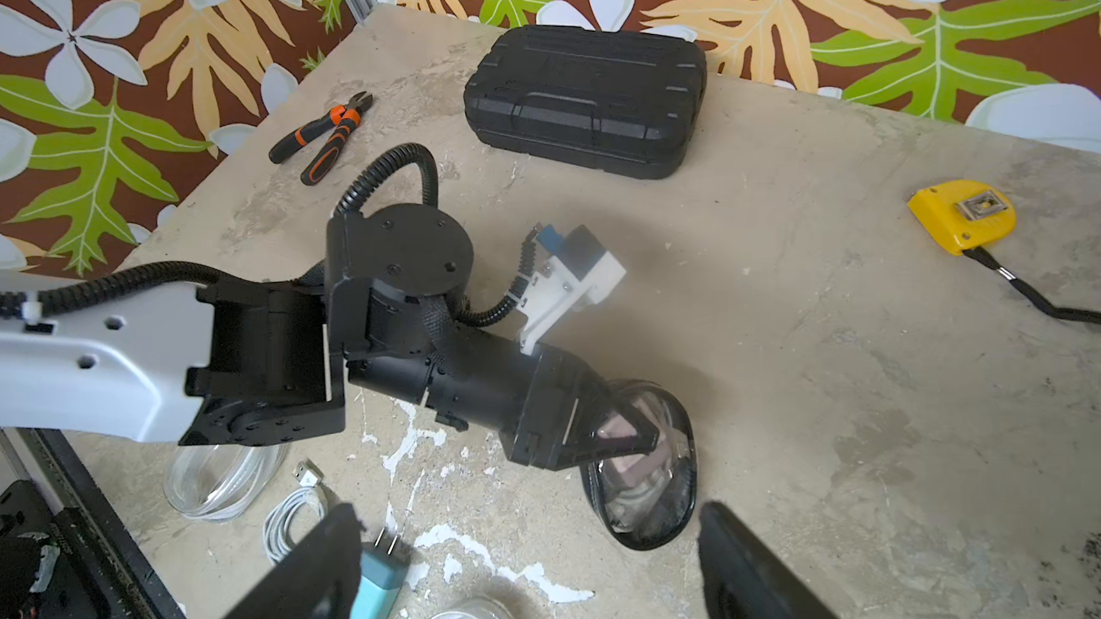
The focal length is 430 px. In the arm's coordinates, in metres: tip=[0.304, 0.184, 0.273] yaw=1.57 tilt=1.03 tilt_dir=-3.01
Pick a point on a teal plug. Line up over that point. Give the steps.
Teal plug: at (385, 563)
Spot straight below the gripper: (600, 559)
Gap right in the image ~ -0.157 m
Gap up in the image ~ -0.004 m
Image right, in the arm's axes = (cos(yaw), sin(yaw)) = (cos(1.57), sin(1.57)) = (0.001, 1.000)
Image up, in the arm's axes = (-sin(yaw), cos(yaw)) = (-1.000, 0.001)
Move = gap right * image right + gap up * image up = -0.157 * (0.001, 1.000) + (-0.004) * (-1.000, 0.001) = (0.004, -0.157) m
Goal = tip + move = (0.304, 0.184) + (0.004, -0.157) = (0.308, 0.027) m
Distance to move = sqrt(0.004**2 + (-0.157)**2) = 0.157 m
Lined up already (within 0.02 m)? 0.157 >= 0.02, so no
